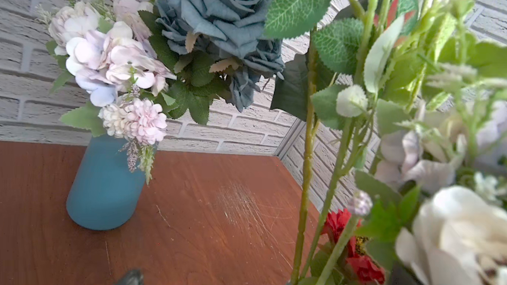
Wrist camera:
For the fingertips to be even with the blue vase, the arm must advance 0.230 m.
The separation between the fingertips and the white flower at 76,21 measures 0.276 m.
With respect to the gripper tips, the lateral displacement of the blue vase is 0.231 m left.
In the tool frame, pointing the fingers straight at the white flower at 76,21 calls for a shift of 0.178 m left and 0.075 m up.
